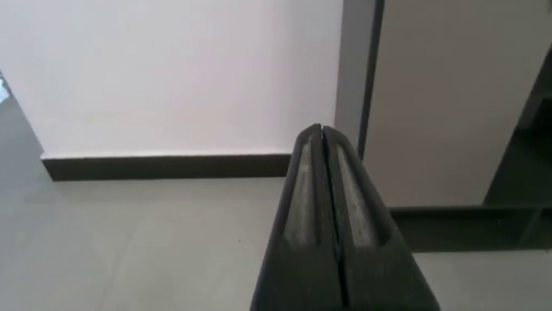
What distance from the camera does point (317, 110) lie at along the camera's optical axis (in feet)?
2.260

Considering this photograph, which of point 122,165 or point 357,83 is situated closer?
point 357,83

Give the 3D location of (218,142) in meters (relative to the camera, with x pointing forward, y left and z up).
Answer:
(0.726, 0.114, 0.025)

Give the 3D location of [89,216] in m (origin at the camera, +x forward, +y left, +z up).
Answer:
(0.687, 0.348, -0.113)

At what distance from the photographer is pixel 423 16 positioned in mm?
372

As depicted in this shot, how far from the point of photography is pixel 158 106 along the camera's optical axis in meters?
0.675

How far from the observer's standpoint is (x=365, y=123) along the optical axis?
1.473 feet

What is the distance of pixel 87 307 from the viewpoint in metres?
0.543

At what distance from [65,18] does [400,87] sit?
52.5cm

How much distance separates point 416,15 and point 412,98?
9.8cm

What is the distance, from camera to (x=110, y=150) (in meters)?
0.725

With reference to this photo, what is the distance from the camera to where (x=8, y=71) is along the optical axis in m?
0.628

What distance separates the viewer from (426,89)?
42.1cm

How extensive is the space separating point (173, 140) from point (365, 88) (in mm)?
432

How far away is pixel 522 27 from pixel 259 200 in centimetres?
50.9

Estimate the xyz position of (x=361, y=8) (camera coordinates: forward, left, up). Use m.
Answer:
(0.428, -0.104, 0.178)

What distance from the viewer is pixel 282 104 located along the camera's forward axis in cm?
68.1

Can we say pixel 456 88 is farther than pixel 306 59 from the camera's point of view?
No

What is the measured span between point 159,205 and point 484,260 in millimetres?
601

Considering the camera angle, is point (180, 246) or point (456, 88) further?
point (180, 246)

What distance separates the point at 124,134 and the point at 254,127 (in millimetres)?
251
